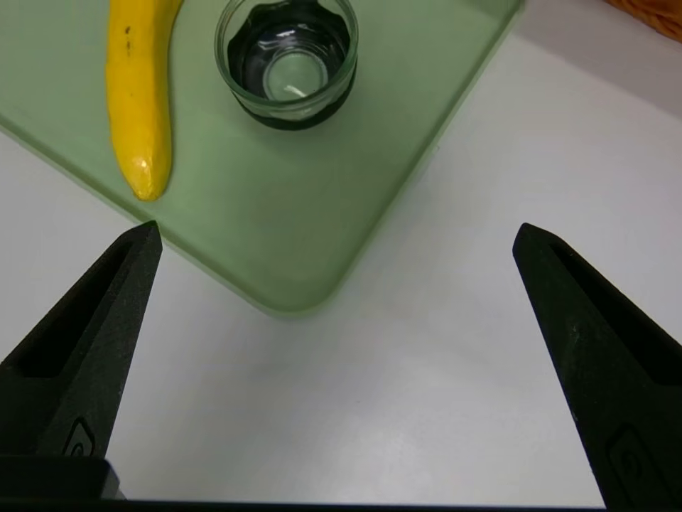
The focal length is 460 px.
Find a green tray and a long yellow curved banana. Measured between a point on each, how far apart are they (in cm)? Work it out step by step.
Green tray: pixel (271, 207), depth ≈ 28.8 cm
Long yellow curved banana: pixel (148, 114), depth ≈ 26.7 cm
Difference across the image ≈ 8.8 cm
Depth difference = 28.8 - 26.7 = 2.1 cm
Total distance = √(difference across the image² + depth difference²) = √(8.8² + 2.1²) = 9.0 cm
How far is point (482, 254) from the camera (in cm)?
27.4
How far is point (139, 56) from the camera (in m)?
0.265
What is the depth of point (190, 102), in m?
0.299
